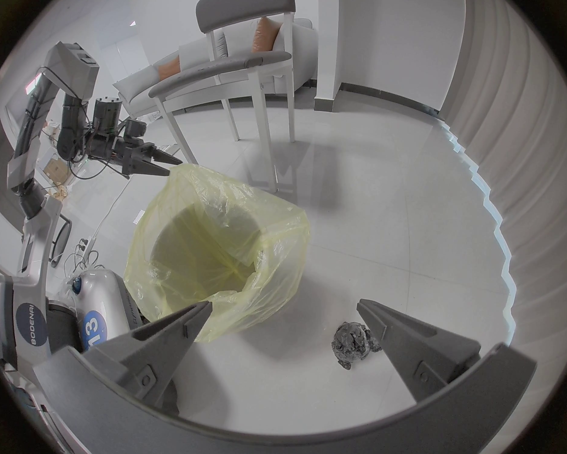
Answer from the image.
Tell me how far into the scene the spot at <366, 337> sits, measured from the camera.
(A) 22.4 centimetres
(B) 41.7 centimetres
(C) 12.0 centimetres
(A)
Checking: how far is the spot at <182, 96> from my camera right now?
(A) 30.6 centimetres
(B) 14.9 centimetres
(A)
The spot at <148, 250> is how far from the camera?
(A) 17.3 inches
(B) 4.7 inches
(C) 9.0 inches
(C)
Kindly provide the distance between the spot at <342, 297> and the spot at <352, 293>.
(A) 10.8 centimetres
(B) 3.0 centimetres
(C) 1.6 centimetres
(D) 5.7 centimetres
(B)
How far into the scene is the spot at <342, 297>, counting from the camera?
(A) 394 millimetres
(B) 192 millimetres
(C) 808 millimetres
(A)
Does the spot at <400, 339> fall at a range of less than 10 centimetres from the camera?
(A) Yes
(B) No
(A)
